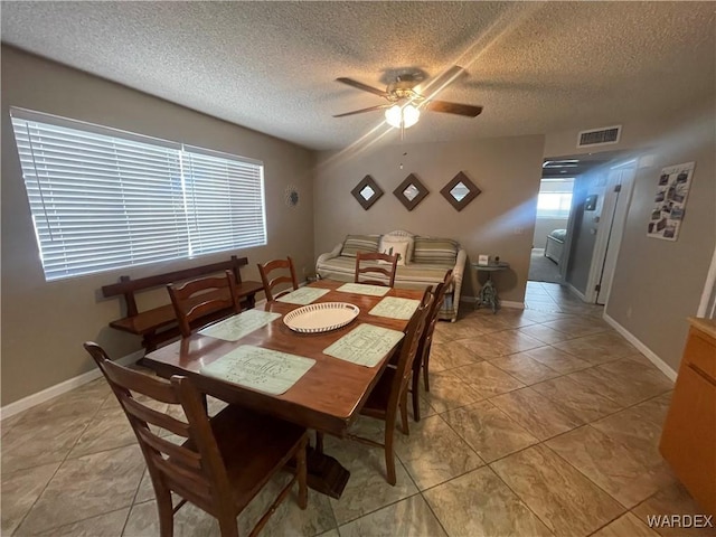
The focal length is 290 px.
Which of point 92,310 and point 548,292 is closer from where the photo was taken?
point 92,310

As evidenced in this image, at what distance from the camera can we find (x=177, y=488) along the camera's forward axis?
104 cm

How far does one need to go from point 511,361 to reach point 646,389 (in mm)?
927

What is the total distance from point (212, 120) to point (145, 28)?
1.61 m

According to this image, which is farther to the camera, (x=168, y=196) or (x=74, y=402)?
(x=168, y=196)

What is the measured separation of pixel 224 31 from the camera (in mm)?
1606

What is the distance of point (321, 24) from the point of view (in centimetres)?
152

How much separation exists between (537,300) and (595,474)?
3.34 m

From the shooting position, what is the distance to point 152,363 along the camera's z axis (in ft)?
4.03

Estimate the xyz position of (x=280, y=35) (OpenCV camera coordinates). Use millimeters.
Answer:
(-442, -1326, 1628)

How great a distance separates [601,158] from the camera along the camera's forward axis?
3621 mm

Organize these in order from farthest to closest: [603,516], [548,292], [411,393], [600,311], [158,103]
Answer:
[548,292] → [600,311] → [158,103] → [411,393] → [603,516]

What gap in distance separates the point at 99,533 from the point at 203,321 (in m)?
1.70

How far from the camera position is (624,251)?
328 centimetres

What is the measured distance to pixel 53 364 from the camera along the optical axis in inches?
83.4

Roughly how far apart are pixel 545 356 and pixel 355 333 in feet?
7.39

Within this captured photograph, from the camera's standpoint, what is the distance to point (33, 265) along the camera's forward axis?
1967 millimetres

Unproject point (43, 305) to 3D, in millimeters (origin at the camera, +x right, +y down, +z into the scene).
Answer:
(-2238, 266, 2035)

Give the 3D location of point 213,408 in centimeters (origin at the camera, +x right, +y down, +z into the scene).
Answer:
(-106, 102, 209)

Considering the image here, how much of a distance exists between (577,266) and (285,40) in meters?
5.47

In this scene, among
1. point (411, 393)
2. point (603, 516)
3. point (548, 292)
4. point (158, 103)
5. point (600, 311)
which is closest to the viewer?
point (603, 516)

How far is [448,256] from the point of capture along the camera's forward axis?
4.08 meters
